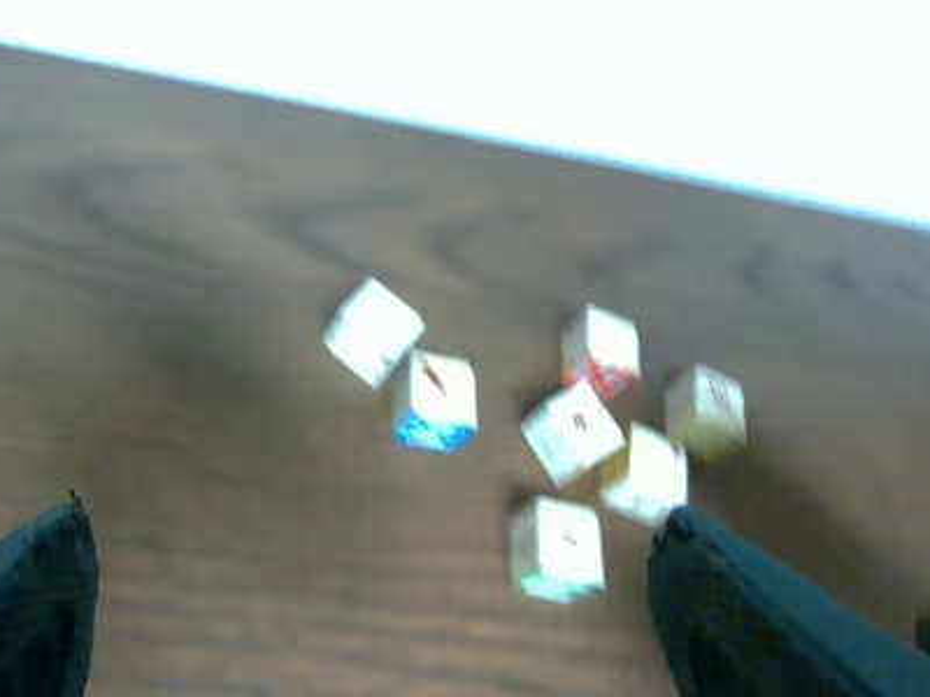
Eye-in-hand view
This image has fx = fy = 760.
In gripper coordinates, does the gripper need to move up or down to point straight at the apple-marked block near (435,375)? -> Down.
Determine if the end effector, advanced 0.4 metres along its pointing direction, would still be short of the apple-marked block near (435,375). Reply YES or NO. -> NO.
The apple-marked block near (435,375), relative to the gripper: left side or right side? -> Right.
